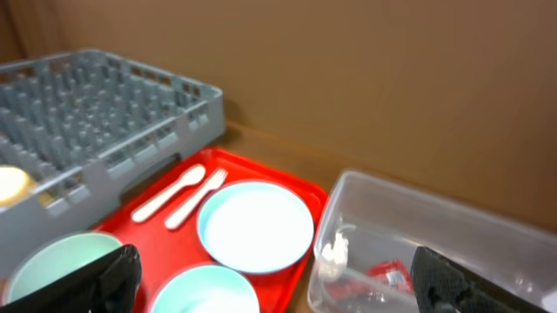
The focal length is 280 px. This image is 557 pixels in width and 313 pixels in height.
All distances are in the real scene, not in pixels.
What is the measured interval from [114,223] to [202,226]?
0.446 ft

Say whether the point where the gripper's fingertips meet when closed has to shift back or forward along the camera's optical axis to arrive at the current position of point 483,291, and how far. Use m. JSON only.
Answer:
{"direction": "back", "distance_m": 0.031}

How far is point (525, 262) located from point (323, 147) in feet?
1.306

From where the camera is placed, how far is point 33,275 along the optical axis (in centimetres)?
33.1

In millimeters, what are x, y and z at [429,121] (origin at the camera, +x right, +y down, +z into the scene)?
(290, -65, 530)

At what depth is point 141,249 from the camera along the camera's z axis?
41.0 centimetres

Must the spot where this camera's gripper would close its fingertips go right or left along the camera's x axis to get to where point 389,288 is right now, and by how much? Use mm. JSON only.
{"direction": "right", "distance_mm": 121}

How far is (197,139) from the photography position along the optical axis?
2.003 ft

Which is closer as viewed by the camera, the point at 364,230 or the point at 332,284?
the point at 332,284

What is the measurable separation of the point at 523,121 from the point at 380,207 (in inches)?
11.17

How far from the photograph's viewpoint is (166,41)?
0.708 metres

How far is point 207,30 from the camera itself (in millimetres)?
641

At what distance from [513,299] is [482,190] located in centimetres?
60.9

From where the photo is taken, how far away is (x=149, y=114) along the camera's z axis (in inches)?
27.06

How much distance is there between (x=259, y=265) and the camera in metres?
0.405

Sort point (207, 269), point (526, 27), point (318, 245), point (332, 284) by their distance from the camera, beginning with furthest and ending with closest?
point (526, 27)
point (332, 284)
point (207, 269)
point (318, 245)

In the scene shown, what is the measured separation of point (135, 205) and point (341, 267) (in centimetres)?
34.5

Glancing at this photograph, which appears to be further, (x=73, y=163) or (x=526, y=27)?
(x=73, y=163)

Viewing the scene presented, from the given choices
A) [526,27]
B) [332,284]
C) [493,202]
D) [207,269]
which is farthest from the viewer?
[493,202]

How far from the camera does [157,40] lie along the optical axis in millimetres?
719

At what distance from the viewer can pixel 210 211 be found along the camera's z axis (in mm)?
472

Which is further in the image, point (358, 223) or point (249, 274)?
point (358, 223)

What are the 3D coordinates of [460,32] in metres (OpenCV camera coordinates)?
(0.294, -0.196, 0.444)

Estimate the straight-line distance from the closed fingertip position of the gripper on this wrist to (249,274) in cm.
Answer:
32.0

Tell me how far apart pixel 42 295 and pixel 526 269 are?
559 millimetres

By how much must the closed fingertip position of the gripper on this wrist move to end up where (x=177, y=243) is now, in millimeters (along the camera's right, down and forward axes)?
(-149, 98, 331)

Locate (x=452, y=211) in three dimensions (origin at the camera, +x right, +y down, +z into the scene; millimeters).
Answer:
(257, 82, 408)
